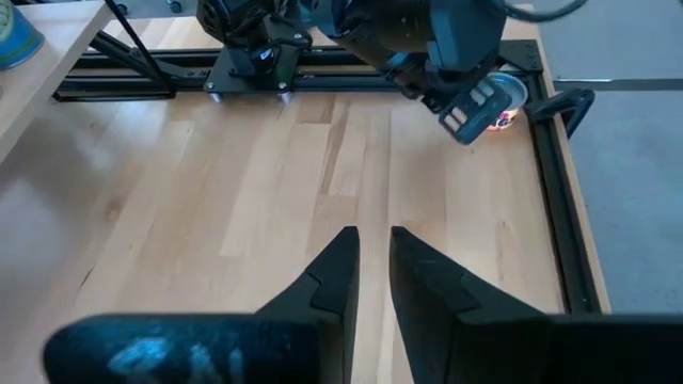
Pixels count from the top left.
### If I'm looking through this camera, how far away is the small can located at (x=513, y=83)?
40.8 cm.

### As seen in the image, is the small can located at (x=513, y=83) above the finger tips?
Yes.

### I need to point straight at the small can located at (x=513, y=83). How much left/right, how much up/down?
19.2 cm right; 2.9 cm up.

